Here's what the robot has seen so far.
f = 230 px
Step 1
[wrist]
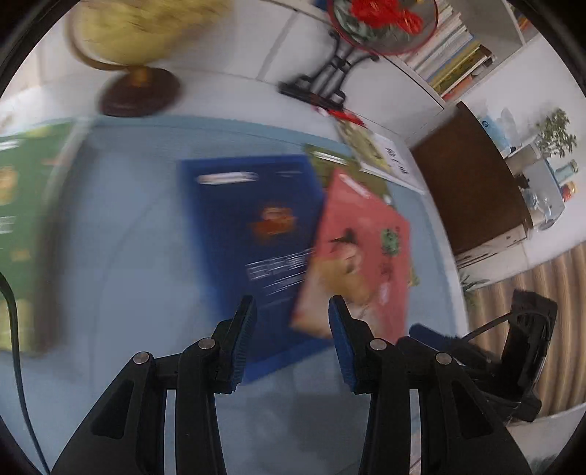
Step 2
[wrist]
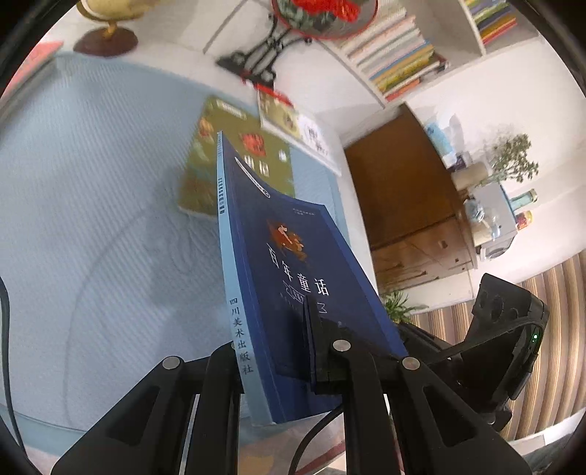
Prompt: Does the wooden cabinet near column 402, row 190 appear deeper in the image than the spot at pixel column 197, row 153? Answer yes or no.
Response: yes

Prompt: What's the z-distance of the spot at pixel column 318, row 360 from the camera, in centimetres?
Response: 7.7 cm

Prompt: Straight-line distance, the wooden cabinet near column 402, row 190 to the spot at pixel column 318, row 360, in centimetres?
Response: 53.4 cm

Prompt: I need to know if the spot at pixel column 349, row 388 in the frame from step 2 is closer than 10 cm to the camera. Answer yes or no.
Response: yes

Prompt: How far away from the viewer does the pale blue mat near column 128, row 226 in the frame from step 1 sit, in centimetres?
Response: 17.1 cm

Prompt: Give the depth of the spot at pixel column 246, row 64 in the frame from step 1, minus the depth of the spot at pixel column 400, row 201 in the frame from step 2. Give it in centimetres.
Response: -18.8 cm

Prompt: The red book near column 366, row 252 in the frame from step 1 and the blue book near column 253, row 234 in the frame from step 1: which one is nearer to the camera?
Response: the blue book

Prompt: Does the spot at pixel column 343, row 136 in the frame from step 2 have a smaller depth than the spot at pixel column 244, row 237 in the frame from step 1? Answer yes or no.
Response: no

